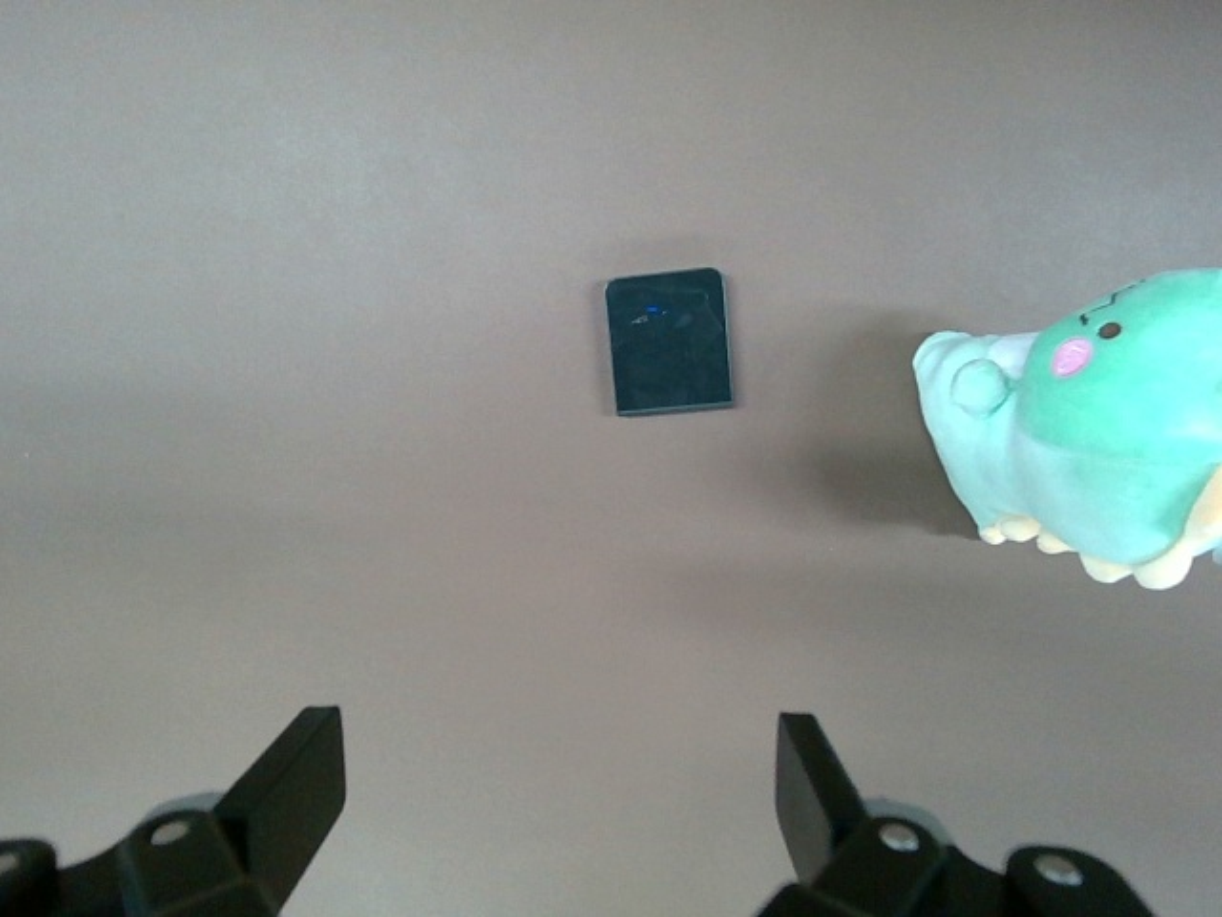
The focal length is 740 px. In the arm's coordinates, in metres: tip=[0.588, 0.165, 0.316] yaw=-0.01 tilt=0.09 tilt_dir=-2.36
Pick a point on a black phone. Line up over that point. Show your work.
Black phone: pixel (663, 316)
Going straight down, the gripper lands at: (625, 464)
Offset right in the picture ≈ 0.025 m
Offset up in the picture ≈ 0.093 m
Picture right, in the arm's axes = (cos(yaw), sin(yaw)) = (cos(-0.01), sin(-0.01)) = (1.000, -0.010)
Picture up, in the arm's axes = (-sin(yaw), cos(yaw)) = (0.010, 1.000)
Move = offset right * picture right + offset up * picture up = 0.025 * (1.000, -0.010) + 0.093 * (0.010, 1.000) = (0.026, 0.093) m
Target = tip + move = (0.588, 0.165) + (0.026, 0.093) = (0.614, 0.258) m
Length of the move = sqrt(0.026^2 + 0.093^2) = 0.097 m
Lined up to begin with (within 0.02 m)? 0.097 >= 0.02, so no
